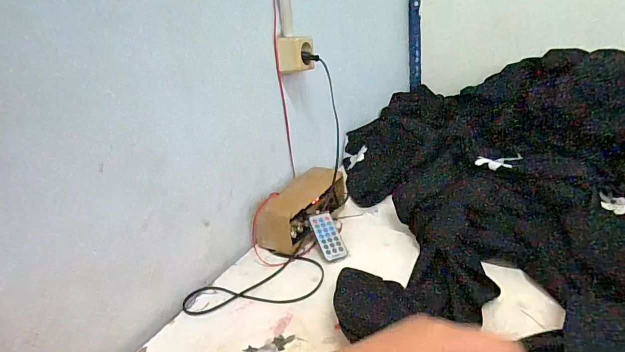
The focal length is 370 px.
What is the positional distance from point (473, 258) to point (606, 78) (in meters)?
0.542

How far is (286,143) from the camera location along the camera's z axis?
70.5cm

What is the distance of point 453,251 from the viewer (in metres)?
0.563

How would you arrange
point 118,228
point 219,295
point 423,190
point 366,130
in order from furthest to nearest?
point 366,130 > point 423,190 > point 219,295 > point 118,228

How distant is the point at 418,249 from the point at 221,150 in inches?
13.34

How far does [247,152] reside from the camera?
2.042 feet

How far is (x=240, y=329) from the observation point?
48.1cm

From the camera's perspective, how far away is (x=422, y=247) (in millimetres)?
581

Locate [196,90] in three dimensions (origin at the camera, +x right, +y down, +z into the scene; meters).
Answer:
(-0.161, -0.119, 0.522)

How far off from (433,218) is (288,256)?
24.5 centimetres

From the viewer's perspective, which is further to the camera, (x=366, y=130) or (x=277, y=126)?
(x=366, y=130)

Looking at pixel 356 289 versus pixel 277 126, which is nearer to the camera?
pixel 356 289

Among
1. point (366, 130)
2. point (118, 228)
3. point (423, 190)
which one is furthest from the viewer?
point (366, 130)

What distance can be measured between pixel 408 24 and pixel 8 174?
1.167 m

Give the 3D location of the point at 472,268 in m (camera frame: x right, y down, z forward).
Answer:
(0.226, 0.130, 0.528)

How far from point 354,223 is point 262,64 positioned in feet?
1.042

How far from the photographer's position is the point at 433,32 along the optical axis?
3.882 ft

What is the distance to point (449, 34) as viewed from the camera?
3.845 feet

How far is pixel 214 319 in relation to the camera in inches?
19.70

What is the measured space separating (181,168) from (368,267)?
304mm

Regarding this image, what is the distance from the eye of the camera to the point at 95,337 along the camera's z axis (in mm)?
431

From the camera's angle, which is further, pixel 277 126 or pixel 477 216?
pixel 277 126

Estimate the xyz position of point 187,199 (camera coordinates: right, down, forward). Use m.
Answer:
(-0.175, 0.033, 0.527)
